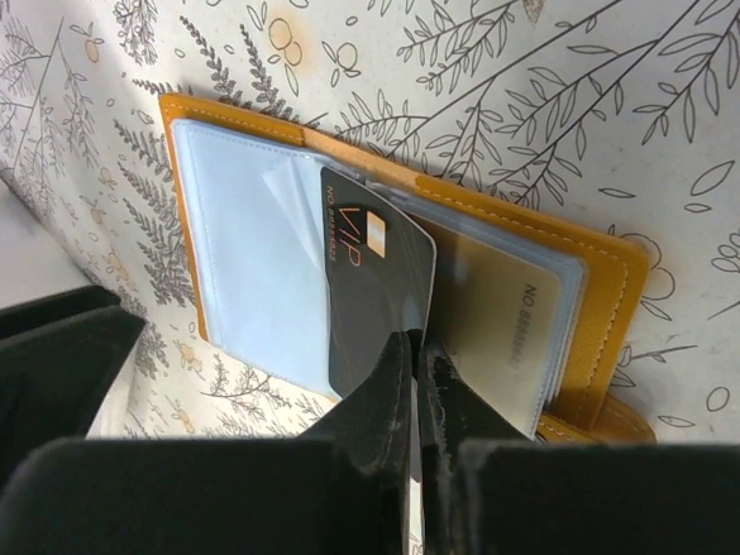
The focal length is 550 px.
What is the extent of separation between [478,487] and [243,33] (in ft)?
0.52

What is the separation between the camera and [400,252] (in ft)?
0.46

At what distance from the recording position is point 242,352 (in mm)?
223

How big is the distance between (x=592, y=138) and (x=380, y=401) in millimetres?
68

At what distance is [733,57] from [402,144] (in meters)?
0.08

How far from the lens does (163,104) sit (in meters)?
0.19

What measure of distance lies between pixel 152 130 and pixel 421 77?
0.417ft

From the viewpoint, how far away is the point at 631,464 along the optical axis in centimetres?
3.2

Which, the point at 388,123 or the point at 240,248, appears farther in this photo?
the point at 240,248

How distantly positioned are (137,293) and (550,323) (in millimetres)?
231

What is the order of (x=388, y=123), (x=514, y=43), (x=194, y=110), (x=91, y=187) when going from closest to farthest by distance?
(x=514, y=43) → (x=388, y=123) → (x=194, y=110) → (x=91, y=187)

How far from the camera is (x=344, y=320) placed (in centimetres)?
17.7

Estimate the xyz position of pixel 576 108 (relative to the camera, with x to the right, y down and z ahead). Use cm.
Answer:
(4.2, -3.5, 10.8)

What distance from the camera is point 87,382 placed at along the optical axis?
0.18m

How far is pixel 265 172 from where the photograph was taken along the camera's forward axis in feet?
0.56

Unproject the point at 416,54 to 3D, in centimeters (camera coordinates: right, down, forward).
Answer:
(1.1, -5.2, 12.7)

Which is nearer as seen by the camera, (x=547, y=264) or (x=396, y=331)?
(x=547, y=264)

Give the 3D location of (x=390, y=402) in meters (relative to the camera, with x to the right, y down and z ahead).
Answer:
(0.004, 0.022, 0.095)

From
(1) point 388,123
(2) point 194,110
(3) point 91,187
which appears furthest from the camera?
(3) point 91,187

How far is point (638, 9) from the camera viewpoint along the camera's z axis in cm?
9.4

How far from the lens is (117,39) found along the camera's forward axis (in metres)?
0.20

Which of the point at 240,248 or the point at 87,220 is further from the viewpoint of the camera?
the point at 87,220

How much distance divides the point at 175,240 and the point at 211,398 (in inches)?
3.55
